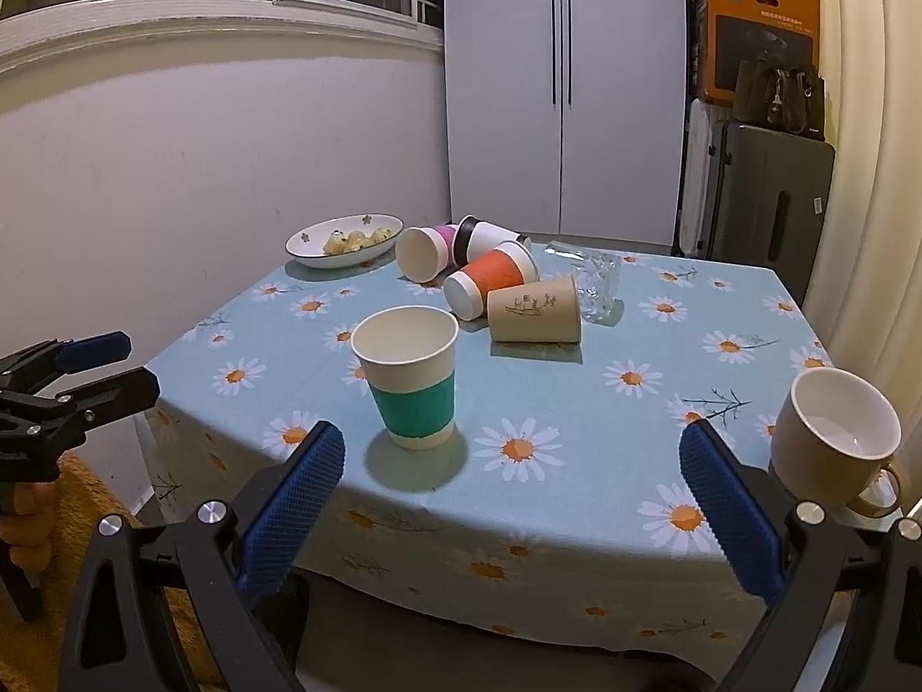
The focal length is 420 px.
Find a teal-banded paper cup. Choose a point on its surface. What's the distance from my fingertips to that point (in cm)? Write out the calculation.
Where the fingertips would meet: at (512, 426), depth: about 12.9 cm
Teal-banded paper cup: at (402, 348), depth: about 31.0 cm
Forward = object depth - fingertip depth = 31.0 - 12.9 = 18.1 cm
Right of the fingertips: about -8.1 cm
Down from the fingertips: about -0.8 cm
Distance = sqrt(forward^2 + right^2 + down^2) = sqrt(18.1^2 + (-8.1)^2 + (-0.8)^2) = 19.8 cm
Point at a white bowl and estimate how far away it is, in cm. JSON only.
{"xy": [304, 241], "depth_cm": 67.1}
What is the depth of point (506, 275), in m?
0.459
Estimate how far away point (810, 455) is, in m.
0.206
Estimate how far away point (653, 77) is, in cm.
139.3
